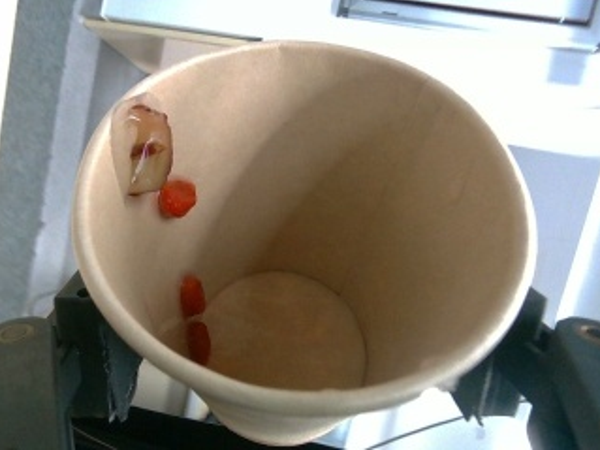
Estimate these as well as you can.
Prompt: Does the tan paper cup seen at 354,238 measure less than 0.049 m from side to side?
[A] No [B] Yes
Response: A

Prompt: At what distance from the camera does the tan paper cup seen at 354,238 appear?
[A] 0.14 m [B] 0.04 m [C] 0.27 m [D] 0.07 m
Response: A

